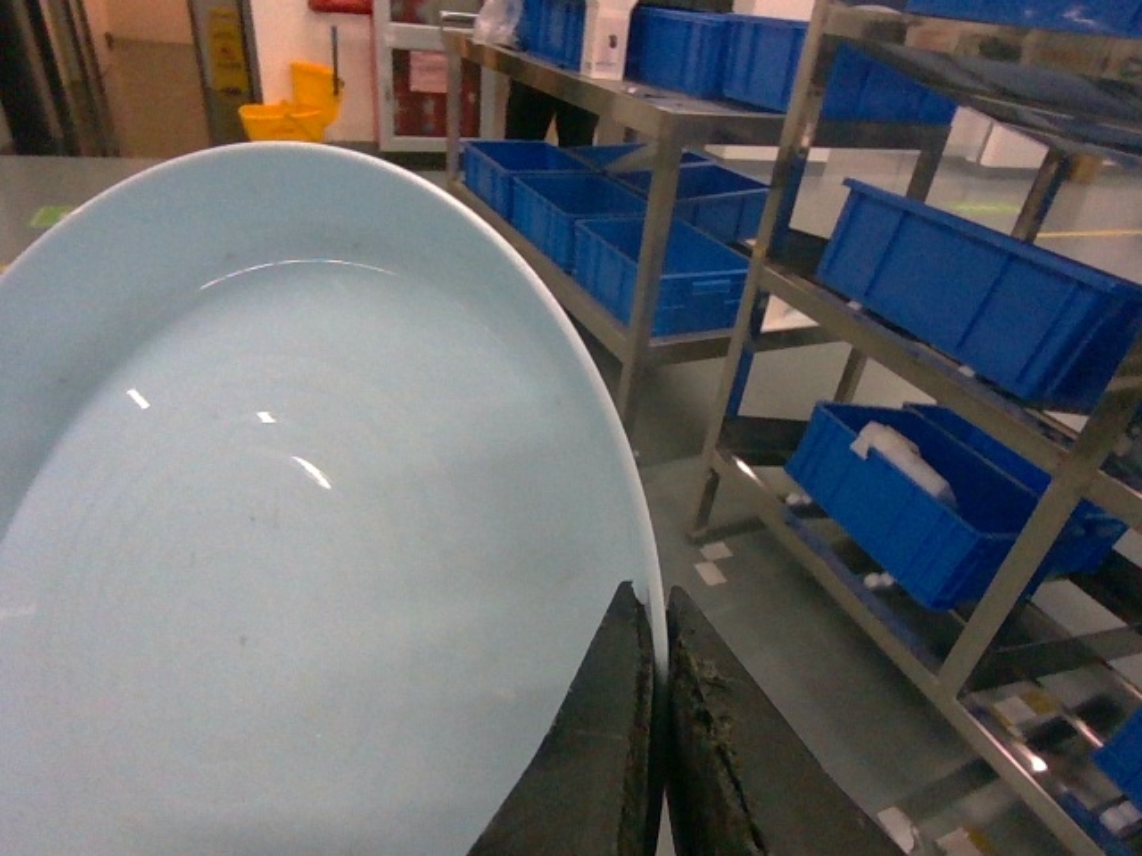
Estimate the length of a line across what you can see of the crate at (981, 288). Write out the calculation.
Real size: about 17.6 cm
Endpoints: (955, 357), (1002, 234)
Size in pixels = sqrt((1002 - 955)^2 + (357 - 234)^2) = 132 px
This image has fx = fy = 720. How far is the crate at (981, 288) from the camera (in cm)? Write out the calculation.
Distance = focal length * real size / size in pixels = 720 * 17.6 / 132 = 96.0 cm
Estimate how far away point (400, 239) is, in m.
0.126
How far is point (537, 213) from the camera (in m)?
2.074
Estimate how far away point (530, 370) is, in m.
0.116
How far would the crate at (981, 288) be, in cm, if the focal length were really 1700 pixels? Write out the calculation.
Distance = focal length * real size / size in pixels = 1700 * 17.6 / 132 = 226.7 cm
